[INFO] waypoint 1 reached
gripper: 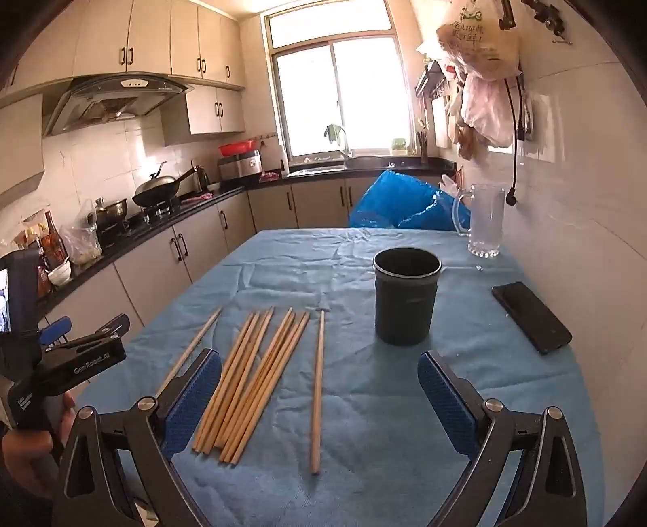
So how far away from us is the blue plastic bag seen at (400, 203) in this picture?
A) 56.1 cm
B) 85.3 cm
B)
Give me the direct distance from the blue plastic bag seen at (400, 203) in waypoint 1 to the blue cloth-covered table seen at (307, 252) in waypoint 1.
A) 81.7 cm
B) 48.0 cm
B)
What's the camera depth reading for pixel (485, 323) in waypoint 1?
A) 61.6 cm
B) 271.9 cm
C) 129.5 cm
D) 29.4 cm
D)
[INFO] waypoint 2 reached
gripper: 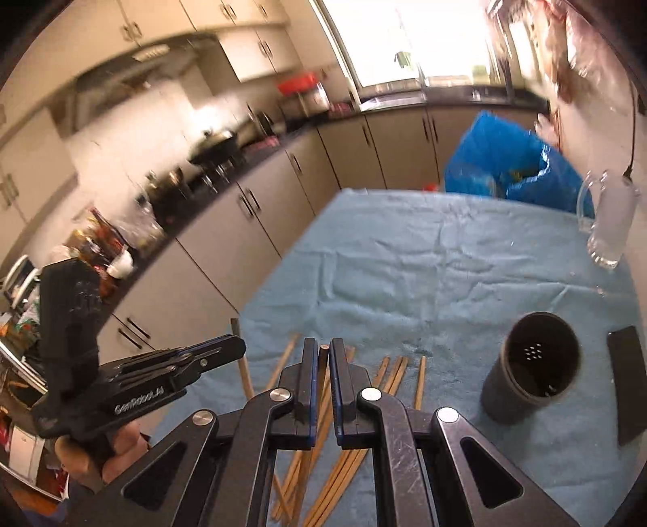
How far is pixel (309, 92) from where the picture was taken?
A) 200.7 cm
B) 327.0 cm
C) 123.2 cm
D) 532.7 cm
C)
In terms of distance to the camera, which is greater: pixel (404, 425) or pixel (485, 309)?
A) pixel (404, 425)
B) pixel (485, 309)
B)
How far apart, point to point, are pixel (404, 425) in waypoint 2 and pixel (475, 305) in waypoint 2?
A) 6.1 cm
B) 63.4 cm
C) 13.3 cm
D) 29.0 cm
D)
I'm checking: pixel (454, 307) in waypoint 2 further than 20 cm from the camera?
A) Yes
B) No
A)
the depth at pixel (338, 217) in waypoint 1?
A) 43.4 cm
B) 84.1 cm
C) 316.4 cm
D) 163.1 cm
D)
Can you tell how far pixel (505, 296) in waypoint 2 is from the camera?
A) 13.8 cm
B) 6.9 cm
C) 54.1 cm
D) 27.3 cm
D)
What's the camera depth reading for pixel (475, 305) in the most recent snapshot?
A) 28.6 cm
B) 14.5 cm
A)
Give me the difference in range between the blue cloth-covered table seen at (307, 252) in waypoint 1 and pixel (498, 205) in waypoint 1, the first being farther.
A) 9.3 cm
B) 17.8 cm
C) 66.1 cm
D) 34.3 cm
B)
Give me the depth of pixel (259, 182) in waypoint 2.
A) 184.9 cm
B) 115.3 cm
B)
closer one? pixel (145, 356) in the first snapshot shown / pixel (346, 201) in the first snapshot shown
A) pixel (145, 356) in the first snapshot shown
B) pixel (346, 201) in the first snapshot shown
A)
